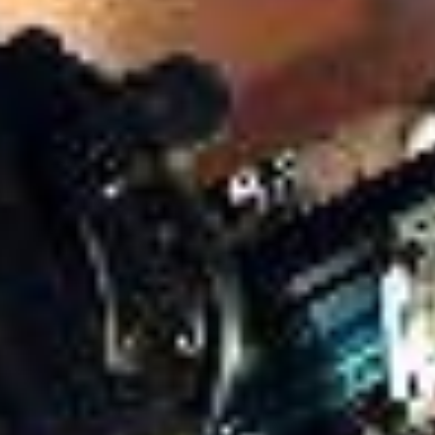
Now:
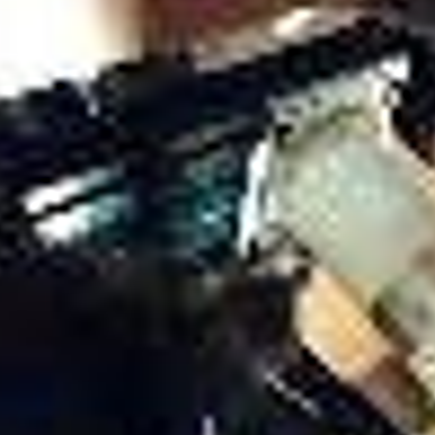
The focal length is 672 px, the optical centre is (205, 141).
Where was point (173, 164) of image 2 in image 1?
[294, 308]
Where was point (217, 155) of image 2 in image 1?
[343, 291]
